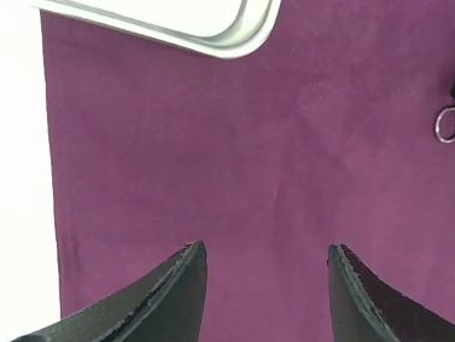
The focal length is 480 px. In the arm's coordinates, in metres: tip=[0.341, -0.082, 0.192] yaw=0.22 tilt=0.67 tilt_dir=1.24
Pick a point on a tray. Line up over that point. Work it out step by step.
Tray: pixel (249, 27)
Going straight down, the gripper lands at: (177, 143)
Error right in the image ≈ 0.043 m
Error up in the image ≈ 0.069 m
Image right, in the arm's axes = (cos(yaw), sin(yaw)) = (cos(0.22), sin(0.22)) = (0.976, 0.218)
Image up, in the arm's axes = (-sin(yaw), cos(yaw)) = (-0.218, 0.976)
Move = error right × image right + error up × image up = 0.043 × (0.976, 0.218) + 0.069 × (-0.218, 0.976) = (0.027, 0.077) m
Target = tip + move = (0.341, -0.082) + (0.027, 0.077) = (0.368, -0.005) m
Length of the move = √(0.027² + 0.077²) = 0.082 m
Lined up already (within 0.02 m)? 0.082 ≥ 0.02, so no
